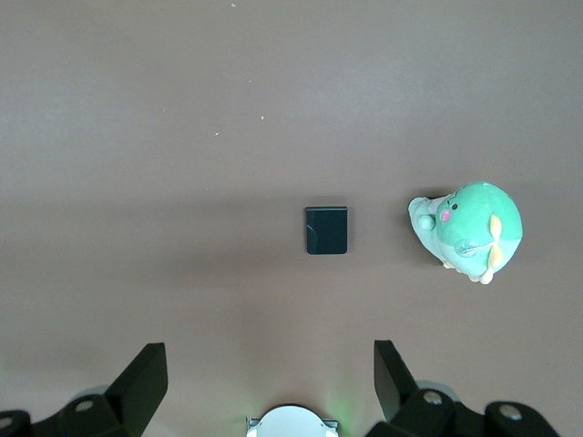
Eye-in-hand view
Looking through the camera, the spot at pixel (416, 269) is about 629 millimeters away.
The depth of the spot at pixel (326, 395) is 701 millimeters.
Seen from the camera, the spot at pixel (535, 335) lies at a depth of 640 millimeters.
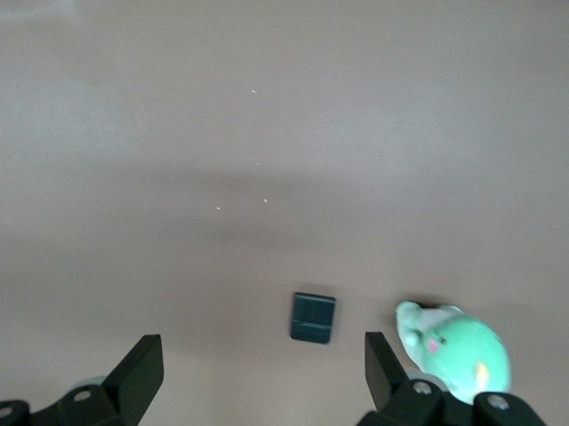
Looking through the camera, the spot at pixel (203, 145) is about 578 millimeters away.
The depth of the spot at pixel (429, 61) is 519 millimeters.
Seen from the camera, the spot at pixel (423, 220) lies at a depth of 558 millimeters.
